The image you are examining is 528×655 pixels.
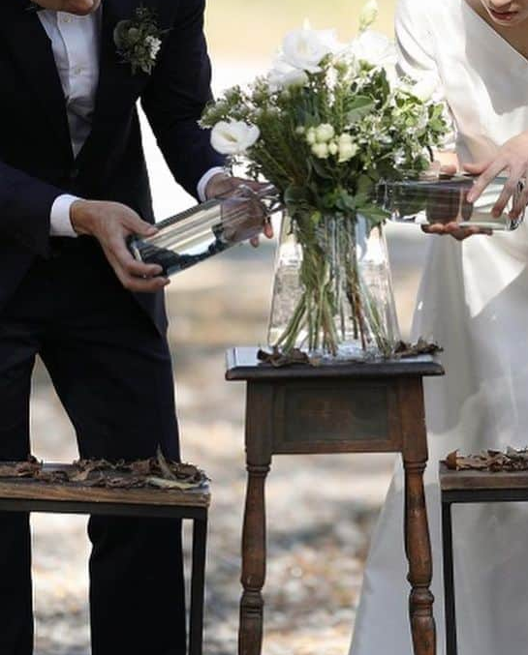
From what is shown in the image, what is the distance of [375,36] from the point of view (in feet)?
25.7

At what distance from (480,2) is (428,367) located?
134 centimetres

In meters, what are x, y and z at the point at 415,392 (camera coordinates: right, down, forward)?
(0.30, 0.13, 7.87)

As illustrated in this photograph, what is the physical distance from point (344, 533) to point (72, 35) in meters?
7.14

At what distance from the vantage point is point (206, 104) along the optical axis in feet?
29.1

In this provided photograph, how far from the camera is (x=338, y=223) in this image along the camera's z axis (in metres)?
7.92

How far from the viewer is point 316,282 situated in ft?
26.2

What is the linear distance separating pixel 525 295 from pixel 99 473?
1.56 m

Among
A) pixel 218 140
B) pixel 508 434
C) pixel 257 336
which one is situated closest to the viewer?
pixel 218 140

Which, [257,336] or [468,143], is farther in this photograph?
[257,336]

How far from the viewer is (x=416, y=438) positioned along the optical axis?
7.87 metres

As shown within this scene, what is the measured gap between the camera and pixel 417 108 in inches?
308

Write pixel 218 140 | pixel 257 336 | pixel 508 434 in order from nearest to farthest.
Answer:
pixel 218 140, pixel 508 434, pixel 257 336

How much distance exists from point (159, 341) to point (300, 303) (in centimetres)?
90

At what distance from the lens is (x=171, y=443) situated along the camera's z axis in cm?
898

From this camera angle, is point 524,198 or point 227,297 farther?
point 227,297

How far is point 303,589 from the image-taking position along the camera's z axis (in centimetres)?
1372

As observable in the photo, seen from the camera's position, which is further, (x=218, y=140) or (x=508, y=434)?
(x=508, y=434)

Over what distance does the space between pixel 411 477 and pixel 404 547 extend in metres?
1.05

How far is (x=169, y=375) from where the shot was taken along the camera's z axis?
892 centimetres

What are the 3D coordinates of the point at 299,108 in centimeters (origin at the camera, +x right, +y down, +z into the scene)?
(7, -43, 777)

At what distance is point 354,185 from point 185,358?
46.8 feet

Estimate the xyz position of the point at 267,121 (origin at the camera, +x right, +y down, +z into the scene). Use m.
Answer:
(0.01, -0.41, 7.80)
